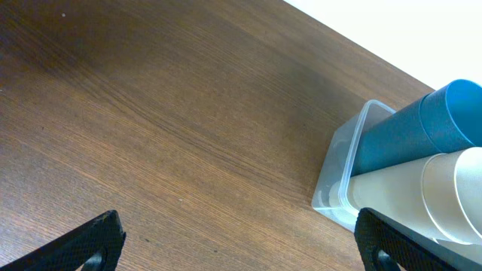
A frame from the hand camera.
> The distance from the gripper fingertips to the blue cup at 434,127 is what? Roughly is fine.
~28 centimeters
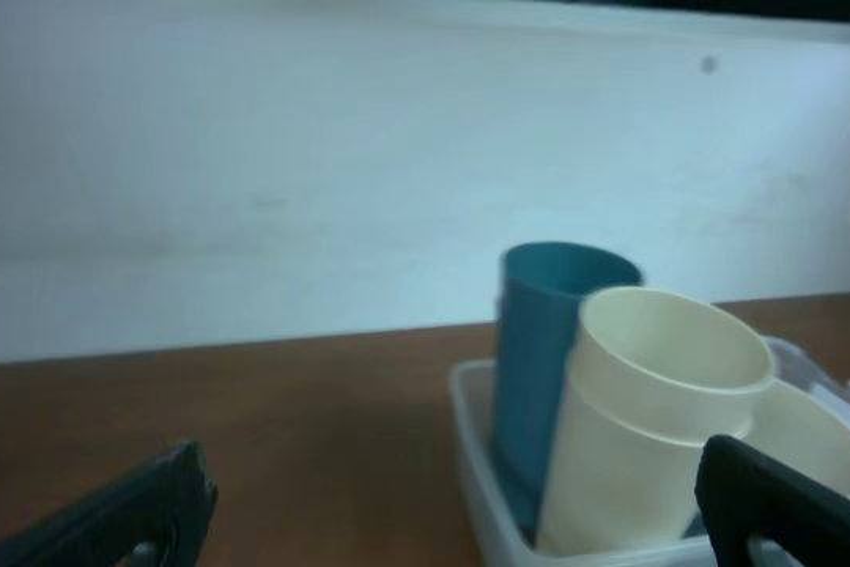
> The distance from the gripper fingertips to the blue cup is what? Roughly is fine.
~29 centimeters
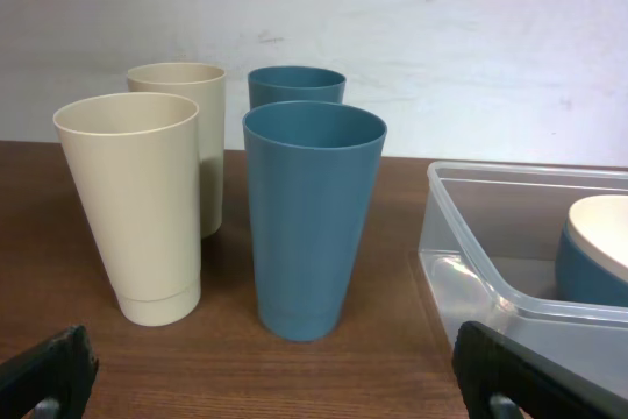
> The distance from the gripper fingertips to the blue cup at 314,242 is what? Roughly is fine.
~14 centimeters
